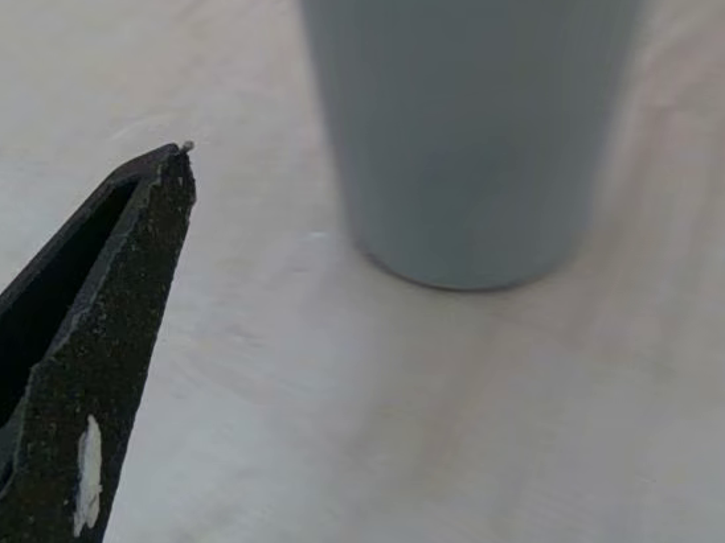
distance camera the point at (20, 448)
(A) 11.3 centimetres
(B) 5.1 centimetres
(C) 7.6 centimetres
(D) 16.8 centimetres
(C)
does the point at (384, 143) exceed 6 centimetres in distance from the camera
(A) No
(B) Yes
(B)
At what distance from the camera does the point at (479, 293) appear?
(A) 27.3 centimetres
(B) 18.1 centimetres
(B)
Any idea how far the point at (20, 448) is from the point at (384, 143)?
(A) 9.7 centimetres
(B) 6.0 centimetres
(A)
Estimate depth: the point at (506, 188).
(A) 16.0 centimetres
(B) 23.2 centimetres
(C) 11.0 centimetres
(A)
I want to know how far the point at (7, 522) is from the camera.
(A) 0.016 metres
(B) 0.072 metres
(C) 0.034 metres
(B)
